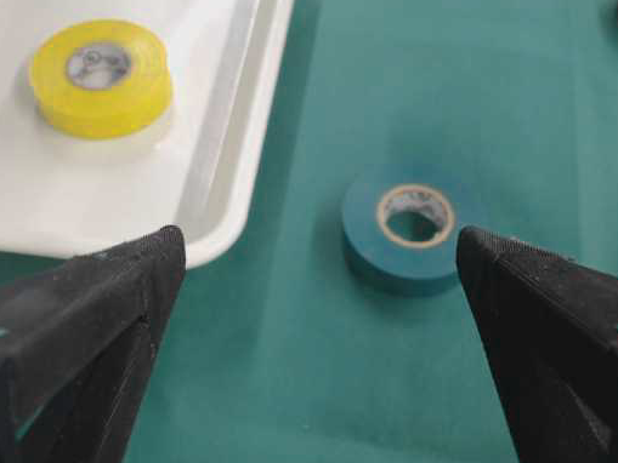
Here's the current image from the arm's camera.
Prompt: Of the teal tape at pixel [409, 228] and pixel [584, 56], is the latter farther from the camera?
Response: yes

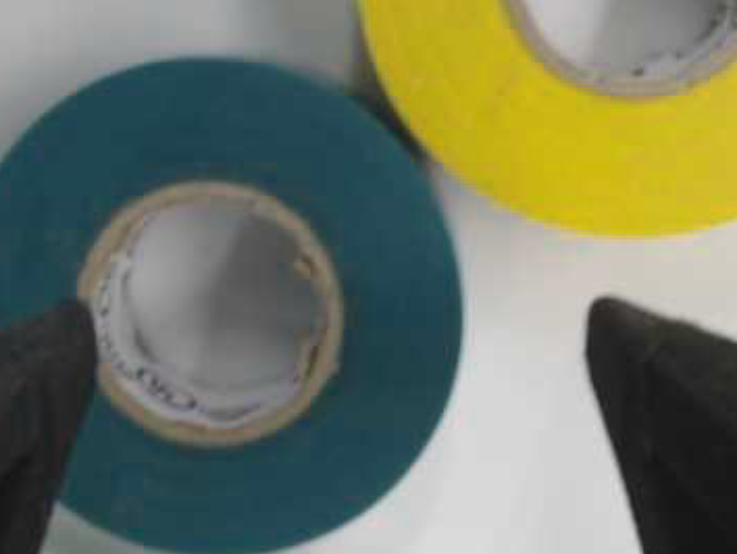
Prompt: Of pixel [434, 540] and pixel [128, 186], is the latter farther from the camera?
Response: no

